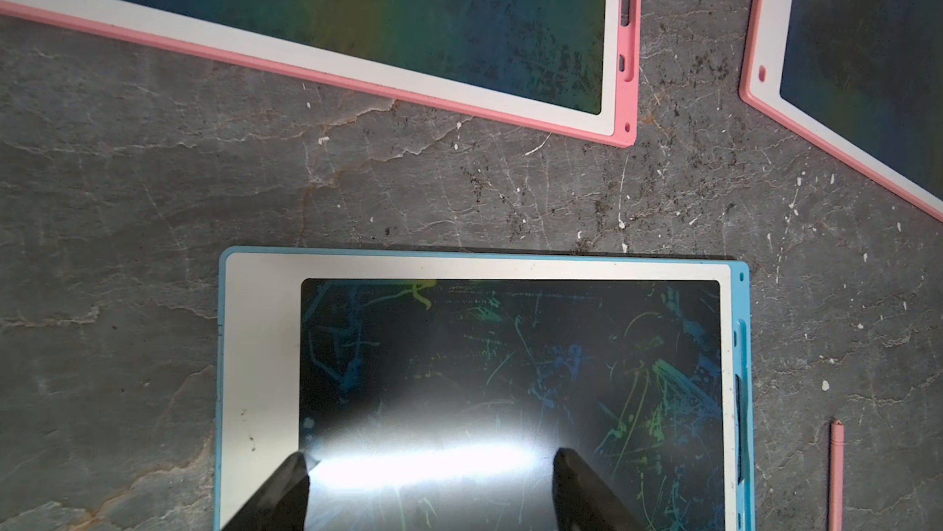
Query: How far to the side of the end effector does the smooth pink stylus lie?
Result: 27 centimetres right.
Query: What is the remaining forward travel for the fingers to reach the smooth pink stylus?
Result: 11 centimetres.
